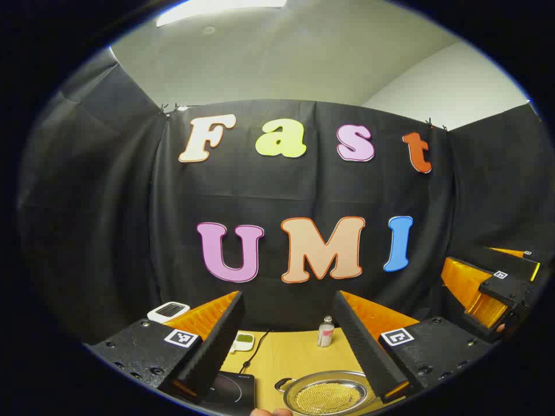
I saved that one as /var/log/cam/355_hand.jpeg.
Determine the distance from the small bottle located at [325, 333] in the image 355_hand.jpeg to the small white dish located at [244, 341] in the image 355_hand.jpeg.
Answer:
~34.4 centimetres.
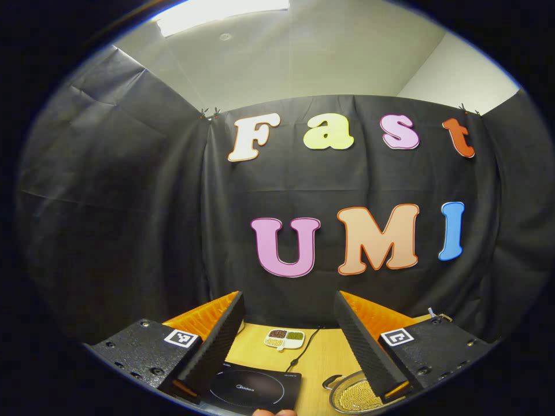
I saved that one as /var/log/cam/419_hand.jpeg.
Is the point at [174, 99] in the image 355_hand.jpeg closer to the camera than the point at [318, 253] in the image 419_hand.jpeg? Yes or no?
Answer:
No.
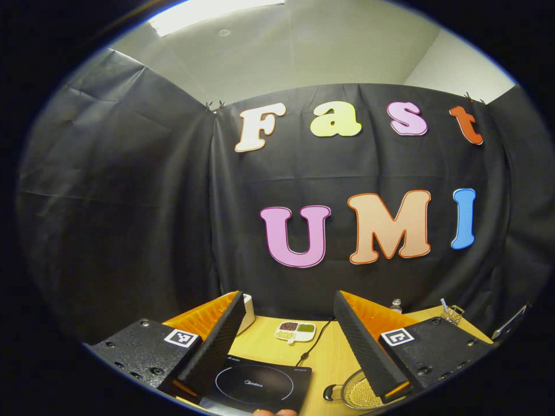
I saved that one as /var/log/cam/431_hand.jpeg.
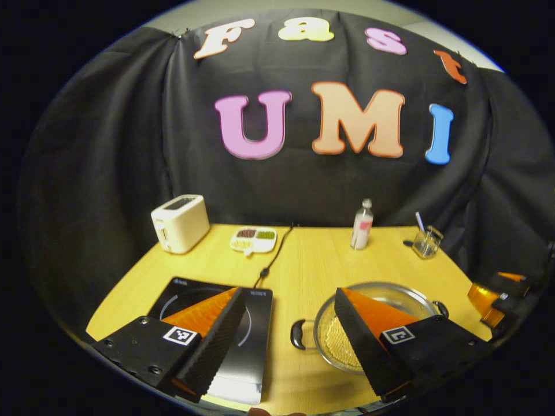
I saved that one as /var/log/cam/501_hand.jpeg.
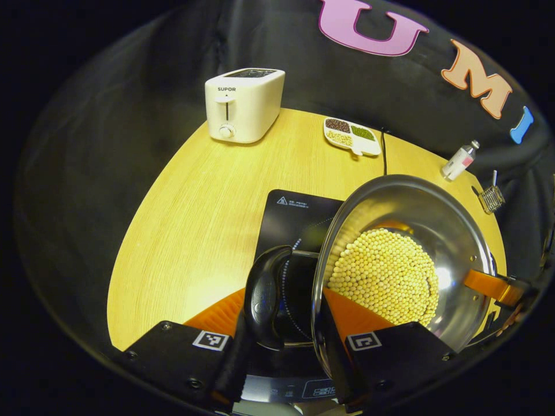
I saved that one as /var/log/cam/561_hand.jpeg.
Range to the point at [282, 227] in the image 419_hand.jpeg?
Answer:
~78.0 centimetres.
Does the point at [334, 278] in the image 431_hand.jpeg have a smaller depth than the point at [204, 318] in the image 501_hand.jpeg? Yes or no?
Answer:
No.
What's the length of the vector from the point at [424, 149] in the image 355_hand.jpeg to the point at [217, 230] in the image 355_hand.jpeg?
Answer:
~109.0 centimetres.
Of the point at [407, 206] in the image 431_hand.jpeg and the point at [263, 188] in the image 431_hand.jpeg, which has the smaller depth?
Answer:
The point at [407, 206] in the image 431_hand.jpeg.
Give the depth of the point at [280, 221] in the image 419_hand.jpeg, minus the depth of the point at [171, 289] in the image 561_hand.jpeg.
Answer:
58.8 centimetres.
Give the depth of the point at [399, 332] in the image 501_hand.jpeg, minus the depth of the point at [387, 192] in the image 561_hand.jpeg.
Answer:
-11.1 centimetres.
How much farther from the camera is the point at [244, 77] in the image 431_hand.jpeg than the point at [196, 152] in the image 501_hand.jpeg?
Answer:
70.6 centimetres.
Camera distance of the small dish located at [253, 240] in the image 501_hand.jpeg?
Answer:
~66.5 centimetres.
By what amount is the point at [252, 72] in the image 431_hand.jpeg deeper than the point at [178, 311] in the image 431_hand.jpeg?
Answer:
~79.8 centimetres.
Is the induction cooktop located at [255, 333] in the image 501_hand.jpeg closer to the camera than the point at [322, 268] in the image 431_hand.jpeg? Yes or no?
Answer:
Yes.
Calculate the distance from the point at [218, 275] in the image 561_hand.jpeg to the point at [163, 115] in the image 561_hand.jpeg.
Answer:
~42.3 centimetres.
